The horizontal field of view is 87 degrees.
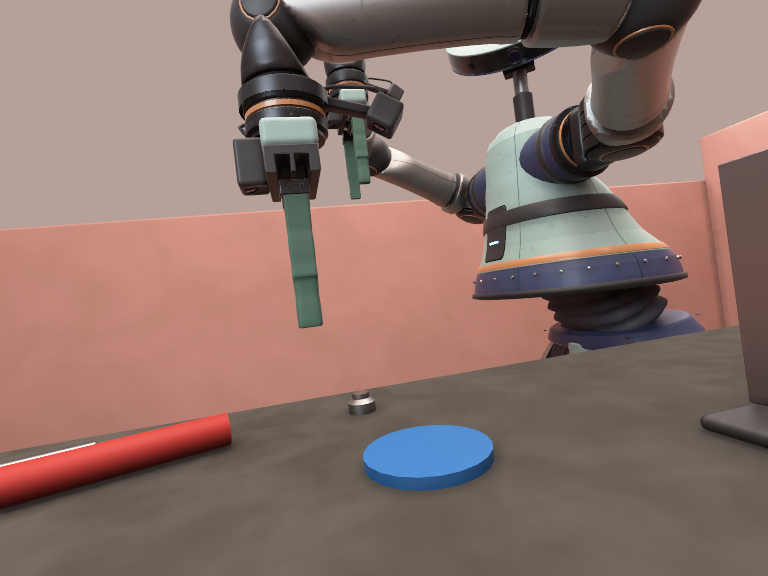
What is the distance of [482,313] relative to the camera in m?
2.064

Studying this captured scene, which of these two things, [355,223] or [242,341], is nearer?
[242,341]

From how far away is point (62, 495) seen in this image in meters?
0.227

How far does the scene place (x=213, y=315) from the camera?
5.858 feet

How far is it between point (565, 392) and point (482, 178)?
650 millimetres

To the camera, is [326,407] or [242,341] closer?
[326,407]

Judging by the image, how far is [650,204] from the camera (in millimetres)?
2316

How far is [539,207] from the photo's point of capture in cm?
68.9

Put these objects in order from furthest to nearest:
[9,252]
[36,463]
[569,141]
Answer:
[9,252] > [569,141] > [36,463]

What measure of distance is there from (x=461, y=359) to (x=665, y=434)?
185.5cm

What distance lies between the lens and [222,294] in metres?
1.797

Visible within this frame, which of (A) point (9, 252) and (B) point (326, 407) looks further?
(A) point (9, 252)

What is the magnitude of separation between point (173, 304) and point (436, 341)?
1221 mm

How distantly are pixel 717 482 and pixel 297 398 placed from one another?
1.820 metres

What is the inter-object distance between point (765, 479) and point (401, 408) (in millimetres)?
210

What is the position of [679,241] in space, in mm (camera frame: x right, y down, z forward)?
(1726, -272, 2350)

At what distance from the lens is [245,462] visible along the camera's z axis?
0.244 meters

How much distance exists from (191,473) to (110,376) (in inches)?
70.96

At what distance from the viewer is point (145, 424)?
171.0cm

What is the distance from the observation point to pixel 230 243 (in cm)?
181.4

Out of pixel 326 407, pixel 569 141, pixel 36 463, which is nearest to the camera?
pixel 36 463

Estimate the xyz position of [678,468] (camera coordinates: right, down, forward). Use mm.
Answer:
(129, 79, 176)

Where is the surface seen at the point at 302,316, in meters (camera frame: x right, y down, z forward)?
(-0.060, 0.021, 0.294)
